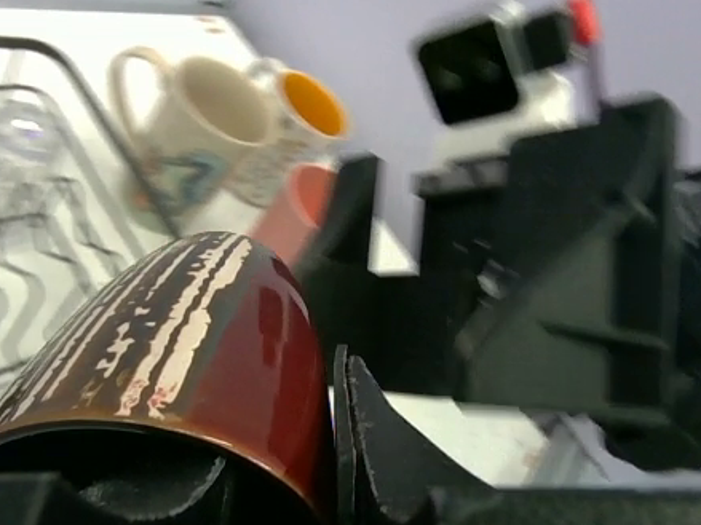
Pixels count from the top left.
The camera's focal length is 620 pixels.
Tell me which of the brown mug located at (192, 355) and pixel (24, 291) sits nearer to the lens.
Looks like the brown mug located at (192, 355).
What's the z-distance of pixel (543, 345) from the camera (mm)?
It's about 160 millimetres away.
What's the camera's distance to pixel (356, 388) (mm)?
I'd say 117 millimetres.
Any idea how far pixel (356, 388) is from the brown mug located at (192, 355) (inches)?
That's roughly 1.4 inches.
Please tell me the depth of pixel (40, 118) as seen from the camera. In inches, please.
Depth: 17.1 inches.
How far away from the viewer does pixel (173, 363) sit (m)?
0.094 metres from the camera.
